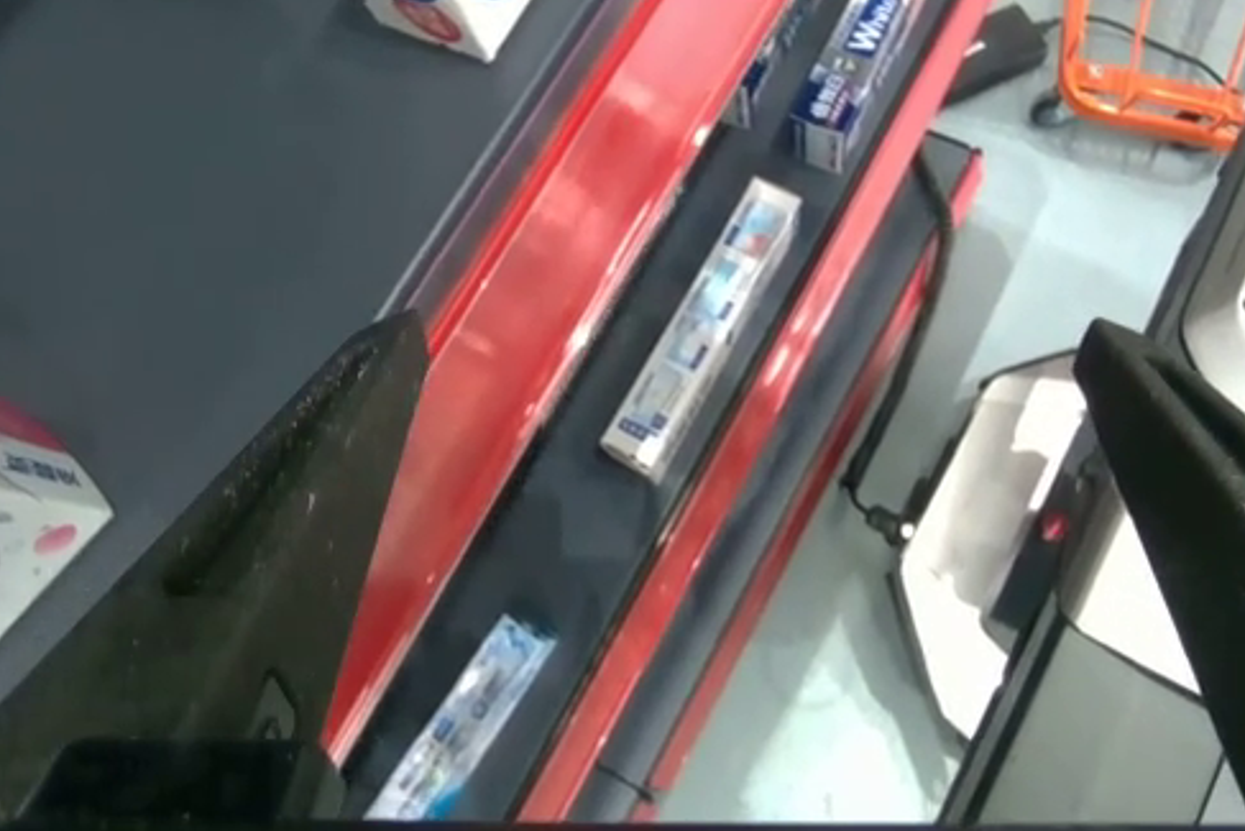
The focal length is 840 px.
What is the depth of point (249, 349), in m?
0.189
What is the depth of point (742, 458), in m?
0.614
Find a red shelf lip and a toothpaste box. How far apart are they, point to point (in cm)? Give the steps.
Red shelf lip: pixel (522, 313), depth ≈ 20.3 cm
Toothpaste box: pixel (885, 1), depth ≈ 62.9 cm
Offset across the image ≈ 33.2 cm
Depth offset = 62.9 - 20.3 = 42.6 cm
Distance = √(offset across the image² + depth offset²) = √(33.2² + 42.6²) = 54.0 cm
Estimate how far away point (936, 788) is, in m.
0.934
